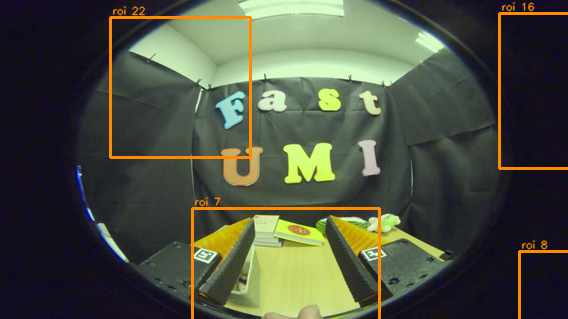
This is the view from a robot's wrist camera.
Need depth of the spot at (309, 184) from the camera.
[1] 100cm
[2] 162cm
[1]
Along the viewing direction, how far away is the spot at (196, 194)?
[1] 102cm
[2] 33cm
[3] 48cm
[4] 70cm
[1]
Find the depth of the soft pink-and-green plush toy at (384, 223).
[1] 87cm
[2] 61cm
[2]
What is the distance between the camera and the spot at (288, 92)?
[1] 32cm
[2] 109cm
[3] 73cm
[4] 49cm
[2]
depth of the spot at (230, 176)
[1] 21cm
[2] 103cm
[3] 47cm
[2]
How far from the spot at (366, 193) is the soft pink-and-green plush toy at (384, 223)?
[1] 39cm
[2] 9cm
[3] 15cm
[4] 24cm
[1]
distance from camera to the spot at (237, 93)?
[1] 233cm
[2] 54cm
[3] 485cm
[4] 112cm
[4]
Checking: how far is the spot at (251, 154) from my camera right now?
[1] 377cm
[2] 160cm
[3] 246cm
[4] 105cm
[4]
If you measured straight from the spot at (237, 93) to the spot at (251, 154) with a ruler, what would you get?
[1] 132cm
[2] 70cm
[2]
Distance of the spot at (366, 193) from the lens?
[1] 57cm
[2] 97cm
[2]
